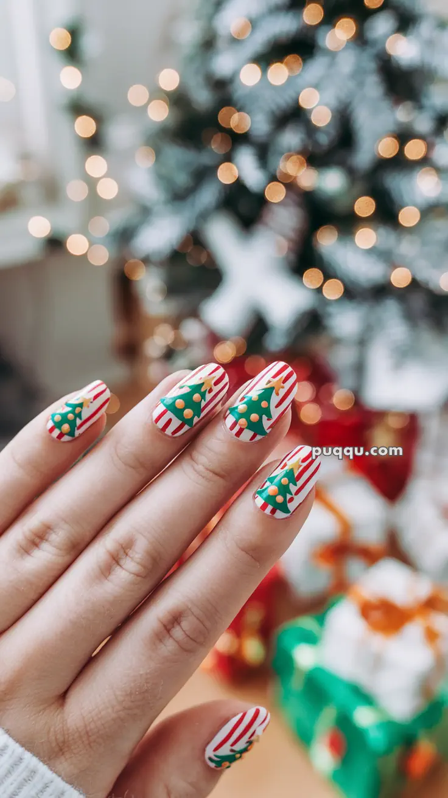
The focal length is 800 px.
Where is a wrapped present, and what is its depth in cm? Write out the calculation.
Position in the image: (337, 537)
Edge pixels: (302, 596), (369, 483)
Size in pixels = √((369 - 302)² + (596 - 483)²) = 131 px
Physical size ≈ 15.0 cm
Distance from the camera = focal length · physical size / size in pixels = 800 · 15.0 / 131 = 91.6 cm
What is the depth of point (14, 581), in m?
0.492
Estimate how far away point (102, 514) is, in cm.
50.0
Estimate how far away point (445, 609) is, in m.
0.814
